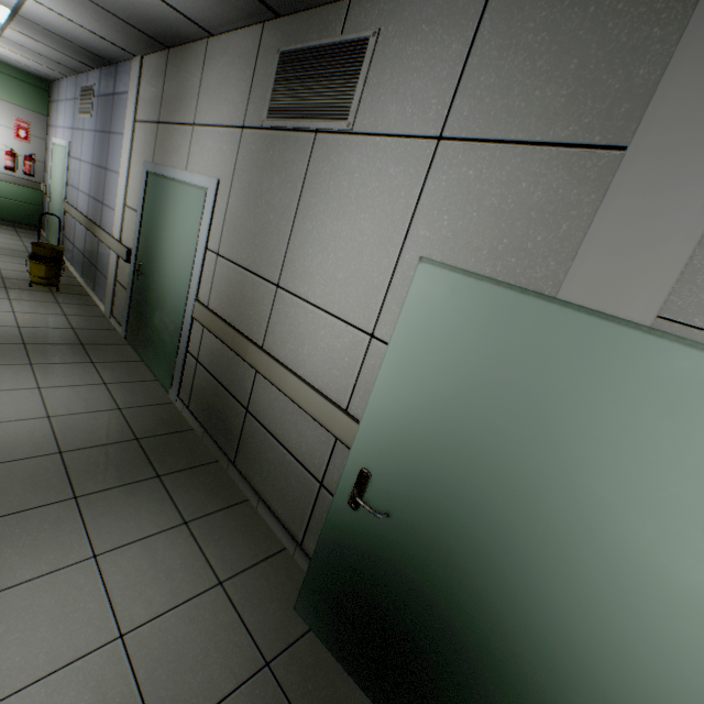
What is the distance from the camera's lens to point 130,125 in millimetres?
4359

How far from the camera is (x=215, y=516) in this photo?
2467 millimetres

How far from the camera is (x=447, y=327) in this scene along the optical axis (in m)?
1.39

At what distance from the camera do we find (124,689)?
150 centimetres

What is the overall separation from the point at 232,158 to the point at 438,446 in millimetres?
2749

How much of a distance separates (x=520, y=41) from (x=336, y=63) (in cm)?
111

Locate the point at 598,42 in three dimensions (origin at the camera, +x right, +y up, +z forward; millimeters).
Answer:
(874, 1095, 1245)

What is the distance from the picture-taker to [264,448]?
2604mm

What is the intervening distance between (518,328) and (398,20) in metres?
1.74

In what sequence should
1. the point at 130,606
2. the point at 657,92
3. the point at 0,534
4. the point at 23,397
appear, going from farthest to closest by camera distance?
the point at 23,397, the point at 0,534, the point at 130,606, the point at 657,92

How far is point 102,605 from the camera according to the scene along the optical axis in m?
1.76

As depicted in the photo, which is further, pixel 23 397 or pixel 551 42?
pixel 23 397

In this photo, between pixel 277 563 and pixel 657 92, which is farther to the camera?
pixel 277 563

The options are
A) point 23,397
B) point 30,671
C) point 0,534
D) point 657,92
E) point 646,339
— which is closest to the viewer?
point 646,339

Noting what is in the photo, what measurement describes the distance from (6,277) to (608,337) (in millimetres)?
7429

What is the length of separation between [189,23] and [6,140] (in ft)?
26.5

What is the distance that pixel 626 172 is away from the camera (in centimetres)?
117

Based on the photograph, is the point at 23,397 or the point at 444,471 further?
the point at 23,397

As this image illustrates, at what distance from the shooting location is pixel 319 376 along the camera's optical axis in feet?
7.24

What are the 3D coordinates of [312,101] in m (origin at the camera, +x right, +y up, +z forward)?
(-0.24, 1.57, 2.20)

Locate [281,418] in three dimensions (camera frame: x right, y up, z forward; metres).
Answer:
(-0.50, -0.47, 2.47)

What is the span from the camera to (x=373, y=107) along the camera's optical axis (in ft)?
6.26

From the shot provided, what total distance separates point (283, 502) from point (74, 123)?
7.97 m
